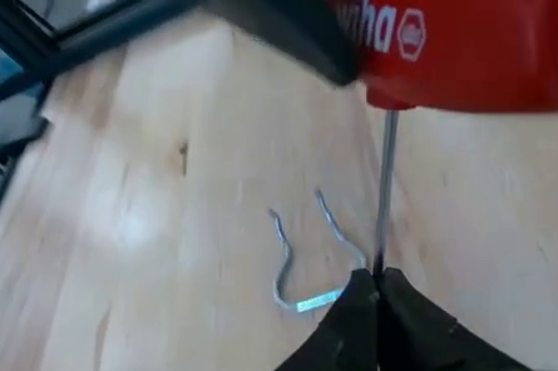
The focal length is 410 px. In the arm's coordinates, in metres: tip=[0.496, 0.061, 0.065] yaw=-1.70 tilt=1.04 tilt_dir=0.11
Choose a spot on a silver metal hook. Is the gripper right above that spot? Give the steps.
Silver metal hook: pixel (301, 306)
Going straight down, the gripper lands at: (421, 362)
Gap right in the picture ≈ -0.051 m
Gap up in the picture ≈ 0.031 m
Picture right, in the arm's axes = (cos(yaw), sin(yaw)) = (cos(-1.70), sin(-1.70)) = (-0.129, -0.992)
Picture up, in the arm's axes = (-sin(yaw), cos(yaw)) = (0.992, -0.129)
Move = gap right × picture right + gap up × picture up = -0.051 × (-0.129, -0.992) + 0.031 × (0.992, -0.129) = (0.037, 0.047) m
Target = tip + move = (0.496, 0.061) + (0.037, 0.047) = (0.533, 0.108) m
Length of the move = √(0.037² + 0.047²) = 0.060 m
Lined up (within 0.02 m)? 0.060 ≥ 0.02, so no
